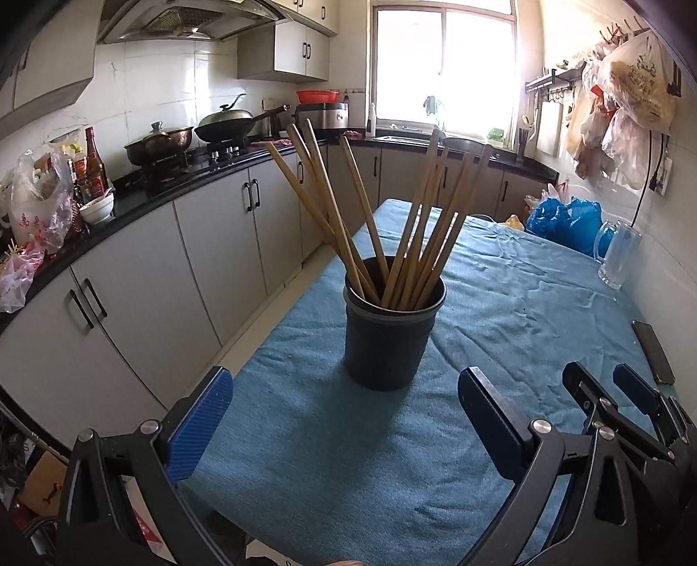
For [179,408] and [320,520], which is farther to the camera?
[320,520]

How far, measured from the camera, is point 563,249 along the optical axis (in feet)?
1.710

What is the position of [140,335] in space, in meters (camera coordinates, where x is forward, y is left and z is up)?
(0.657, 0.650, -0.139)

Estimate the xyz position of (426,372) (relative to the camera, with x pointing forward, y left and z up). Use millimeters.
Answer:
(256, -82, -82)

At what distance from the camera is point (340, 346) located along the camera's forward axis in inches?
11.02

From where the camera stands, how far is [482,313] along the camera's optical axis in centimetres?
32.9

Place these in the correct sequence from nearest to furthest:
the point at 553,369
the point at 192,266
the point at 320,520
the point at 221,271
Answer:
the point at 320,520
the point at 553,369
the point at 192,266
the point at 221,271

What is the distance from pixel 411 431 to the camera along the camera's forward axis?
7.98 inches

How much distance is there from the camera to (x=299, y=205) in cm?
144.4

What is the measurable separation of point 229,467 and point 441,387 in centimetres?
20.7

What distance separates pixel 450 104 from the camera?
1.555 m

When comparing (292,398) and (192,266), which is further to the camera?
(192,266)

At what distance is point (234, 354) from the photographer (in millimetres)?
1129

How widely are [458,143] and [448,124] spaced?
19.46 inches

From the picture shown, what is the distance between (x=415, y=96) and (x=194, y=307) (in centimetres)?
208.4

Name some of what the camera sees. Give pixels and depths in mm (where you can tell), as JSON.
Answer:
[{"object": "blue tablecloth", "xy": [500, 305], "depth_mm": 342}, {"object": "dark utensil holder", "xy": [394, 335], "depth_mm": 190}, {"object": "wooden chopsticks", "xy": [410, 226]}]

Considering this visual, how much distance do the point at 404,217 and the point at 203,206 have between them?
0.683m

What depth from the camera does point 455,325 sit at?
308 millimetres
